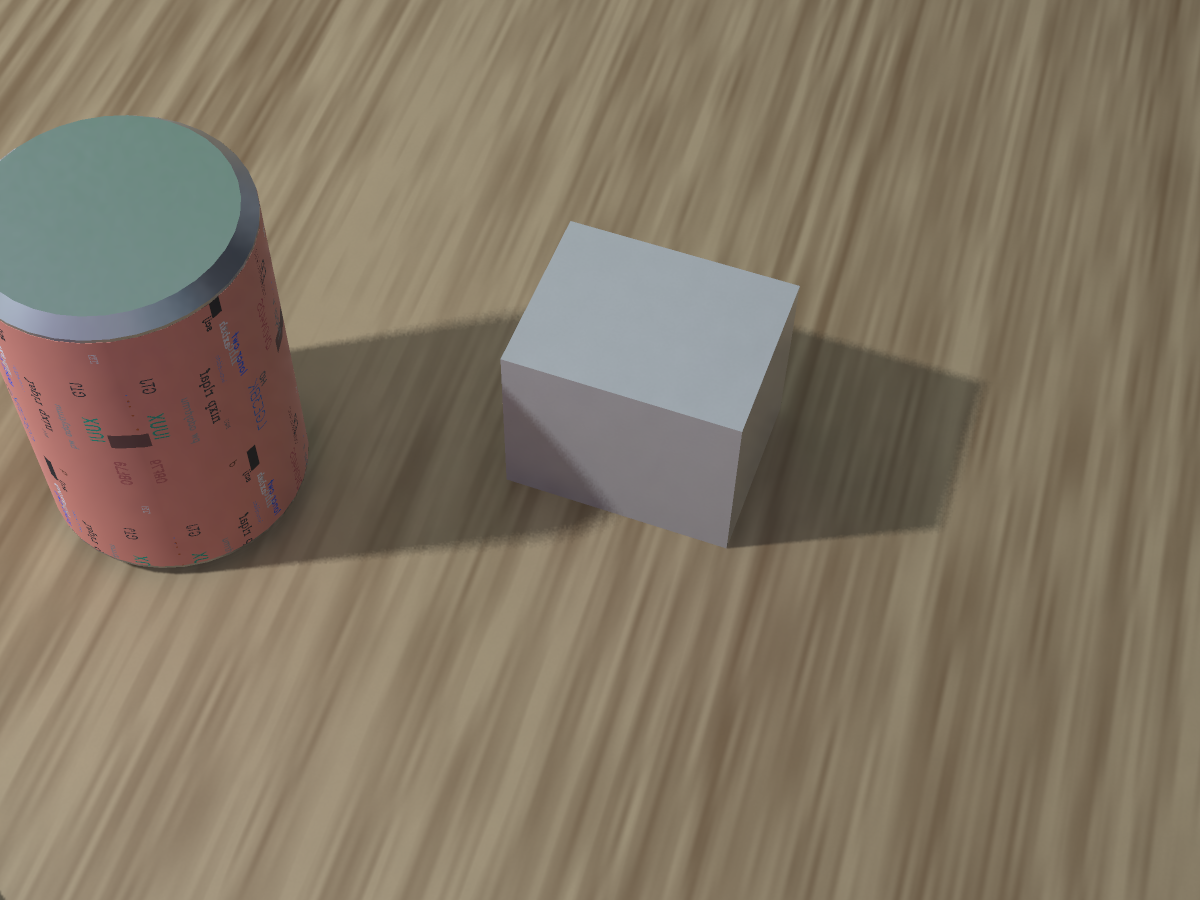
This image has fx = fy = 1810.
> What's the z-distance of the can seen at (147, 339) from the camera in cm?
42.7 centimetres, roughly.
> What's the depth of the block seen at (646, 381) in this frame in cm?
47.9 centimetres from the camera.
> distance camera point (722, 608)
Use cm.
About 50.6 centimetres from the camera.
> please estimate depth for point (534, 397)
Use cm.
Depth: 49.1 centimetres.
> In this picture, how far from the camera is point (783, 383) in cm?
53.3 centimetres from the camera.
